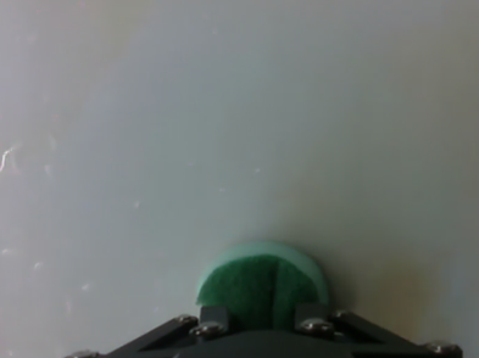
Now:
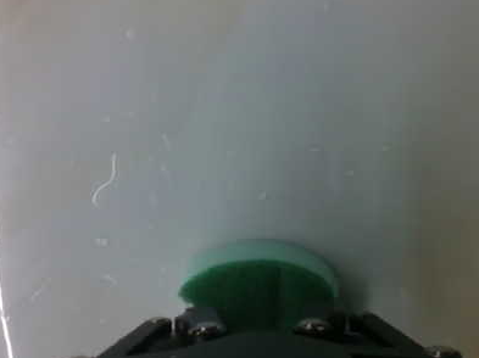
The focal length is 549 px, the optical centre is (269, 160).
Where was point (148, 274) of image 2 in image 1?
[14, 270]
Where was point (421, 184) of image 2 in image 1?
[282, 211]
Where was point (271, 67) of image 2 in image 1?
[151, 85]
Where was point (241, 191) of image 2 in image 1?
[111, 199]
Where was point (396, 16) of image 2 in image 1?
[272, 49]
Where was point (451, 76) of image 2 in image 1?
[319, 110]
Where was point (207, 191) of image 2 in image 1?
[79, 196]
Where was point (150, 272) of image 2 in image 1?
[16, 267]
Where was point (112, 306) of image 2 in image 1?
out of view
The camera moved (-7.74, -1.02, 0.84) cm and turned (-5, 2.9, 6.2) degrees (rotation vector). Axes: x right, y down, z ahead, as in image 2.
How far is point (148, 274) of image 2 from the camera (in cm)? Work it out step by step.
In image 1: (14, 270)
Lens distortion: small
Corrected for the turn = (14, 270) rotated by (5, -2.9, -6.2) degrees = (-5, 252)
Parallax in x = -5 - 148 = -153 px
Pixels from centre = -5 - 269 = -274 px
Depth = (focal length * move right - pixels from centre * move ahead) / parallax = (549 * (-7.74) - (-274) * 0.84) / (-153) = (-4249.26 - (-230.16)) / (-153) = -4019.1 / (-153) = 26.3 cm
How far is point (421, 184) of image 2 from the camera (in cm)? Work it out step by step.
In image 1: (282, 211)
Lens distortion: small
Corrected for the turn = (282, 211) rotated by (5, -2.9, -6.2) degrees = (257, 163)
Parallax in x = 257 - 421 = -164 px
Pixels from centre = 257 - 269 = -12 px
Depth = (focal length * move right - pixels from centre * move ahead) / parallax = (549 * (-7.74) - (-12) * 0.84) / (-164) = (-4249.26 - (-10.08)) / (-164) = -4239.18 / (-164) = 25.8 cm
